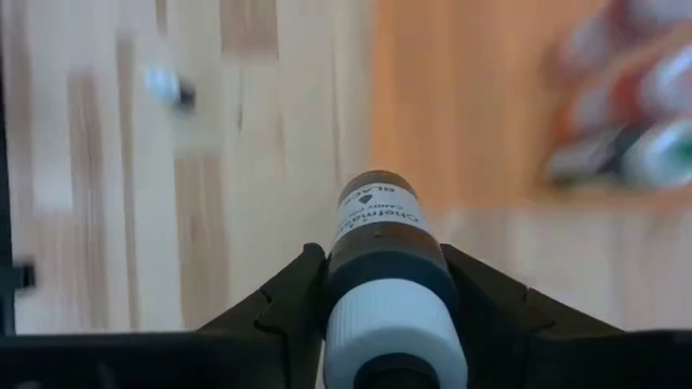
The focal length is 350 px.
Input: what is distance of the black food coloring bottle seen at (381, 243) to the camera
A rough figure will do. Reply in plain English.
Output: It's 8 centimeters away.
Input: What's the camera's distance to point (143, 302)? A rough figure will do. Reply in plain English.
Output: About 27 centimeters.
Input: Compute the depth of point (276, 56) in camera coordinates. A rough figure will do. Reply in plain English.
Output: It's about 27 centimeters away.
